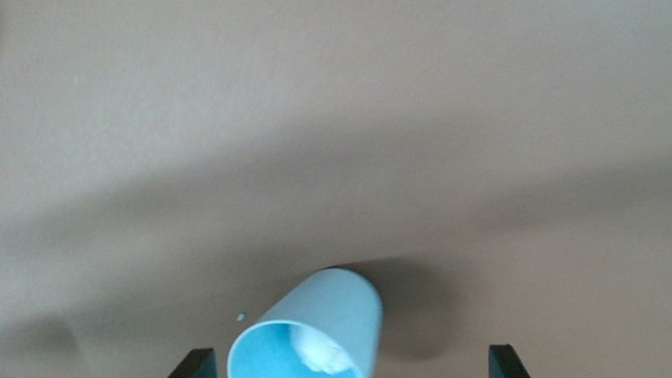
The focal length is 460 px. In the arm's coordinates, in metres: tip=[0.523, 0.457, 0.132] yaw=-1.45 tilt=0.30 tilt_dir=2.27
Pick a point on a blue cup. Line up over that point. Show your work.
Blue cup: pixel (301, 366)
Where the gripper would land: (418, 223)
Gap right in the image ≈ -0.062 m
Gap up in the image ≈ -0.078 m
Image right, in the arm's axes = (cos(yaw), sin(yaw)) = (cos(-1.45), sin(-1.45)) = (0.121, -0.993)
Image up, in the arm's axes = (-sin(yaw), cos(yaw)) = (0.993, 0.121)
Move = gap right × image right + gap up × image up = -0.062 × (0.121, -0.993) + (-0.078) × (0.993, 0.121) = (-0.085, 0.052) m
Target = tip + move = (0.523, 0.457) + (-0.085, 0.052) = (0.438, 0.509) m
Length of the move = √((-0.085)² + 0.052²) = 0.100 m
Lined up already (within 0.02 m)? 0.100 ≥ 0.02, so no
